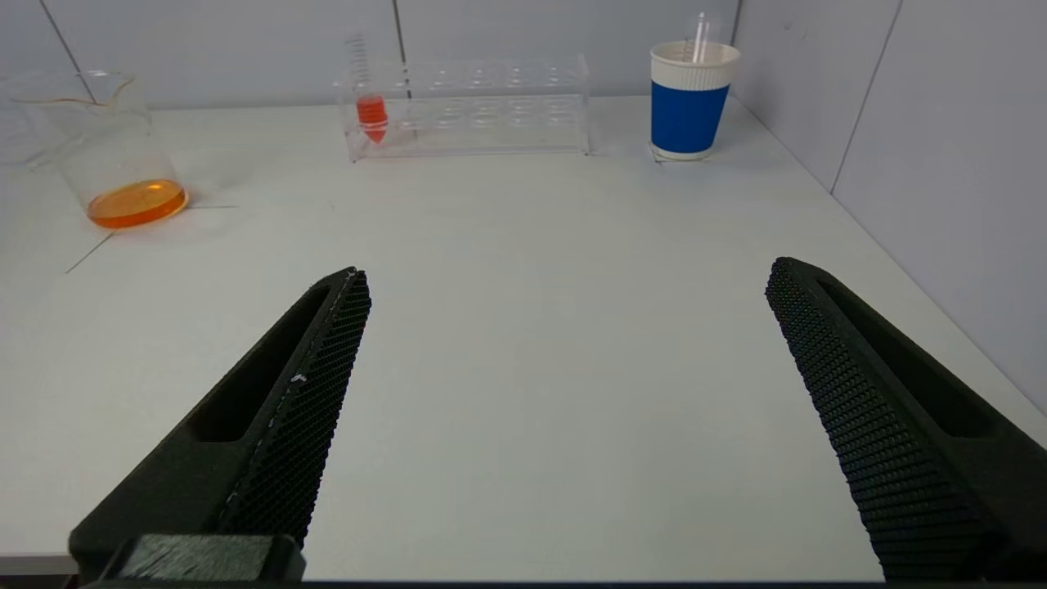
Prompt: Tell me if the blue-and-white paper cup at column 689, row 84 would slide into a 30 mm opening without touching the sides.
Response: no

